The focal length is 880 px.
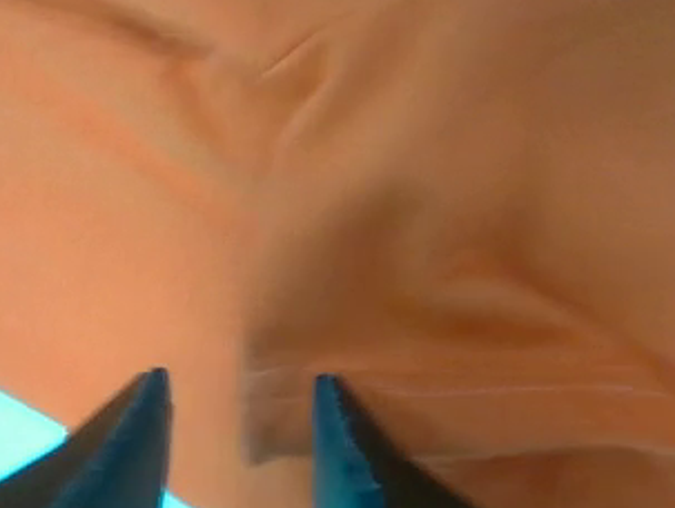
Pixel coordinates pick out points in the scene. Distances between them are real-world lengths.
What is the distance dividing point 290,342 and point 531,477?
0.168ft

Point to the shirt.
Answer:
(500, 83)

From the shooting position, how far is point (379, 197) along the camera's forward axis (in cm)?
15.5

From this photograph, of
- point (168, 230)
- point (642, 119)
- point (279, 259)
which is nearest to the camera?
point (642, 119)

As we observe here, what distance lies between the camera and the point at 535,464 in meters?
0.156

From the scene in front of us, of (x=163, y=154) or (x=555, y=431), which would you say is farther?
(x=163, y=154)

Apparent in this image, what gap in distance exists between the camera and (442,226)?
15.4 cm

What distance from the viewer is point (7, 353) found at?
0.739ft

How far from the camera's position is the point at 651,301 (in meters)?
0.148

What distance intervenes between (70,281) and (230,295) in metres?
0.049

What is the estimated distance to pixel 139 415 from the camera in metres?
0.131

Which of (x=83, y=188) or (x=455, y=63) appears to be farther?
(x=83, y=188)

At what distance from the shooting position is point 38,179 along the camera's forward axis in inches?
8.01

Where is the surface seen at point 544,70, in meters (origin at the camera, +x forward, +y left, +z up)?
(0.148, -0.034, 0.030)

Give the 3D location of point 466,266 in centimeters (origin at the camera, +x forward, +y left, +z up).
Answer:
(15.5, -2.2, -0.2)

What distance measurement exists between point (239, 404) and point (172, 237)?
0.039 metres

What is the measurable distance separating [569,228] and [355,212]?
0.120 ft

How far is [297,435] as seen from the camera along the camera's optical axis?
0.177 m
